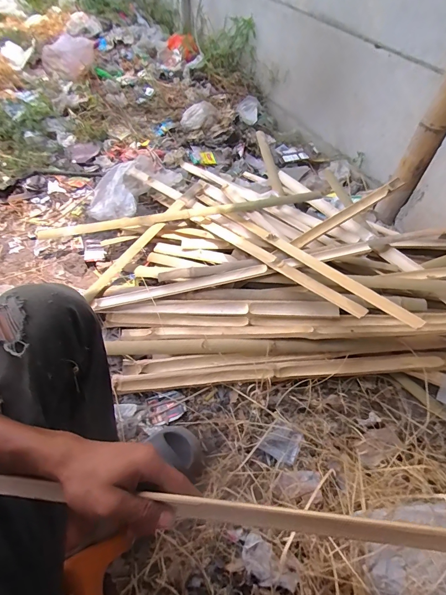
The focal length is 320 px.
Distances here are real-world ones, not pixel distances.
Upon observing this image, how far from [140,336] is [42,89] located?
1.49 m

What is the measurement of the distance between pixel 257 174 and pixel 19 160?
0.97 metres

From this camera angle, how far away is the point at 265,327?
842 mm

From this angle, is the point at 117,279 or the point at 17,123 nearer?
the point at 117,279

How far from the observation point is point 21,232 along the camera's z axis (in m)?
1.08

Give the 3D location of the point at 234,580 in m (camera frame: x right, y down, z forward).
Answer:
(0.021, 0.524, 0.597)

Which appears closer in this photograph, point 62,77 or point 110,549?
point 110,549

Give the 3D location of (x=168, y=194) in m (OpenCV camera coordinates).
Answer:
(-0.202, -0.383, 1.197)

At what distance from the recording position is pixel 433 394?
2.606 ft

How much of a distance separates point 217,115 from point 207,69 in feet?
1.49

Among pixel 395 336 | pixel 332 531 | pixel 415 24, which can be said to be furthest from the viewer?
pixel 415 24

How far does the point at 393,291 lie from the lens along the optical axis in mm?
868

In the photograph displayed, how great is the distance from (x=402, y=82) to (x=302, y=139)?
1.651 ft

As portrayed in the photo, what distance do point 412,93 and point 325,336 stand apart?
89.0cm

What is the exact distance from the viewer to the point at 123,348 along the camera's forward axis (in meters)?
0.84

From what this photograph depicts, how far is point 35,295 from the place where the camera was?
391mm

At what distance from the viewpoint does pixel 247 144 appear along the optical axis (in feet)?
4.93

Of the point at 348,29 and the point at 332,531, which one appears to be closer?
the point at 332,531

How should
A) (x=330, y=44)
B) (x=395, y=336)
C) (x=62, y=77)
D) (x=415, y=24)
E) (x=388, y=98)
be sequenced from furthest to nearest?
(x=62, y=77), (x=330, y=44), (x=388, y=98), (x=415, y=24), (x=395, y=336)

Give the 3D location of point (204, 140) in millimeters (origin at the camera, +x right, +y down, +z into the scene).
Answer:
(-83, -700, 1444)

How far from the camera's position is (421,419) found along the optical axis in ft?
2.55

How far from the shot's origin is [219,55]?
1757 mm

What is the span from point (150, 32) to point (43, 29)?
68.2 centimetres
